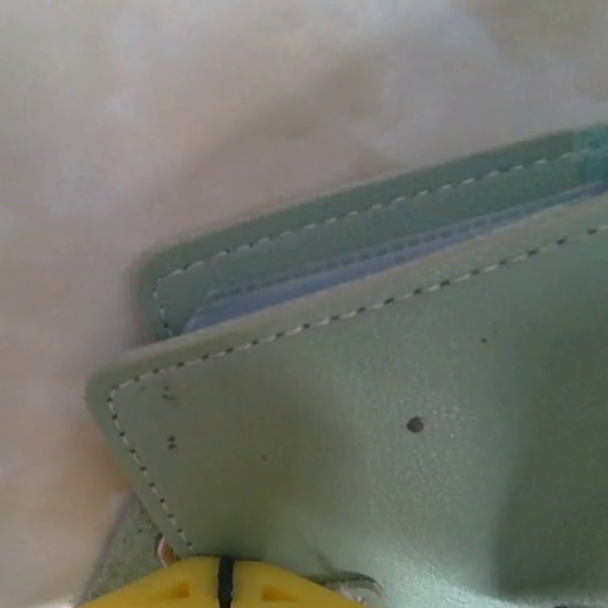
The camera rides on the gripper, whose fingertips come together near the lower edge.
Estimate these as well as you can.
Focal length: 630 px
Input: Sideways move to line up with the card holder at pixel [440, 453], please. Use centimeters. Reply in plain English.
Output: Seen from the wrist camera, the card holder at pixel [440, 453] is offset from the fingertips by 2.6 cm to the right.
